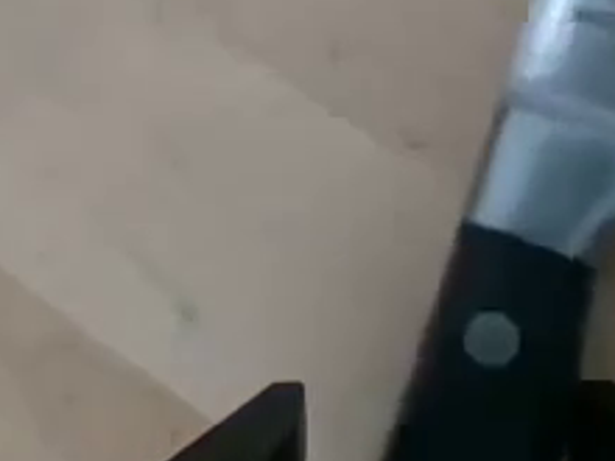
Depth to point (613, 275), please. Answer in cm.
9.2 cm.

Of the two, point (62, 403) and the black-handled knife seen at (496, 359), which one is farther back?
Point (62, 403).

how far point (222, 155) from the black-handled knife seen at (496, 359)
Answer in cm.
4.0 cm.

